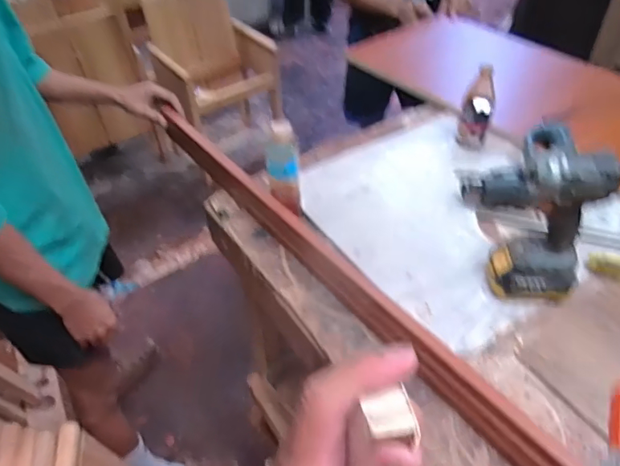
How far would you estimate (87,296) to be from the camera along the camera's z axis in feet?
2.949

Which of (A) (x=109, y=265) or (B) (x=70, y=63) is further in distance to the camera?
(B) (x=70, y=63)

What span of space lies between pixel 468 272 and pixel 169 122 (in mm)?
675

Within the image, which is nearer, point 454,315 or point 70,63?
point 454,315

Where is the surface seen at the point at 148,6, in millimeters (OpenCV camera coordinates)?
(-687, -964, 2135)

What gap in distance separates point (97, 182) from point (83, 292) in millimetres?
1546

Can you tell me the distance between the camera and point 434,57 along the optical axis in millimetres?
1417

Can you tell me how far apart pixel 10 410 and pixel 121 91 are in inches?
38.85

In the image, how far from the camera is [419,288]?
78.9cm

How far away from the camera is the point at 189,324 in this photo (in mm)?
1895

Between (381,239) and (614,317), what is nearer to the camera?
(614,317)

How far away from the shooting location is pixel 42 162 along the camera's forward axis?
2.881ft

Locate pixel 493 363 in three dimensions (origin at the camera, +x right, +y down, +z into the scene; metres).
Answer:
(0.255, 0.181, 0.697)

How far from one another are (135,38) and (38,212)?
1.602 m

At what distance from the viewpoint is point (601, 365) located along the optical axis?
2.228ft

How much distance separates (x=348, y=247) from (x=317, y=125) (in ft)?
6.938

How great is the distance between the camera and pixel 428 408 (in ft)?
2.132

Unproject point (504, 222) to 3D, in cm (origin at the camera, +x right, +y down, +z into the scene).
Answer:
(34.1, -1.8, 87.9)

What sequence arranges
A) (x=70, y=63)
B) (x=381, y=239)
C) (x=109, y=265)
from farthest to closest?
(x=70, y=63) → (x=109, y=265) → (x=381, y=239)

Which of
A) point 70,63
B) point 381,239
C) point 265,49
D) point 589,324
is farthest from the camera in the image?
point 265,49

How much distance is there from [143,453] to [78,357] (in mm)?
385

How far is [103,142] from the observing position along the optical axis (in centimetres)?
224.9

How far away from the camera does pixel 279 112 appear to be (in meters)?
2.399
